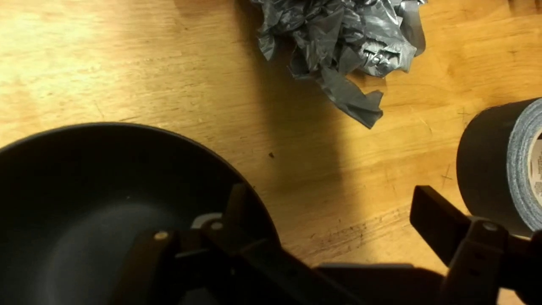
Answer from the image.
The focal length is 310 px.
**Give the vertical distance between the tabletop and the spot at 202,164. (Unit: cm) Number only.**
5

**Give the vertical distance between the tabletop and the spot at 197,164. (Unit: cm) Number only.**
5

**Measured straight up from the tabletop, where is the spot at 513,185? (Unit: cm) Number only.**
5

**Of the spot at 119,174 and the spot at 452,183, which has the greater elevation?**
spot at 119,174

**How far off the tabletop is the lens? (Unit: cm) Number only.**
23

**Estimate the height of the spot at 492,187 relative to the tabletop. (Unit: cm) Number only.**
3

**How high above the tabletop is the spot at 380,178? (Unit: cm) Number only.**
0

